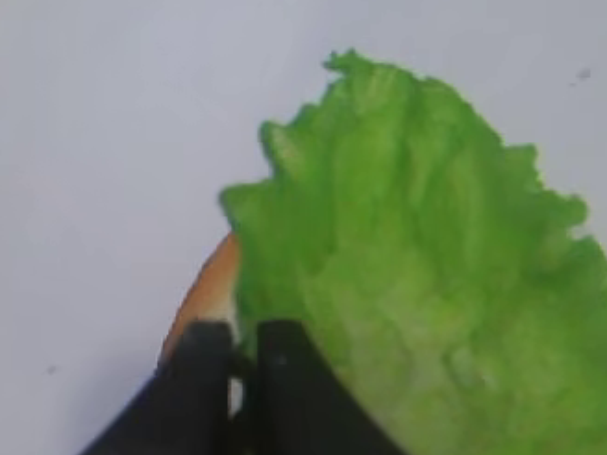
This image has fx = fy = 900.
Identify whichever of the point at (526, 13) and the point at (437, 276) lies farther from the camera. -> point at (526, 13)
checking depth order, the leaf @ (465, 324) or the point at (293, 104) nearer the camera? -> leaf @ (465, 324)
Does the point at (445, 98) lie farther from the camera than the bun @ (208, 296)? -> No.
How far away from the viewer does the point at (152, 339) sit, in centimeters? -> 23.8
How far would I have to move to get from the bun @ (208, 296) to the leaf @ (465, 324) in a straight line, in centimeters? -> 8.6
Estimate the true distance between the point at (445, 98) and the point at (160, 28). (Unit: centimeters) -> 14.1
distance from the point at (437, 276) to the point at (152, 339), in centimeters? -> 11.9
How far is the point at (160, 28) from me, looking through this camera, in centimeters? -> 25.7
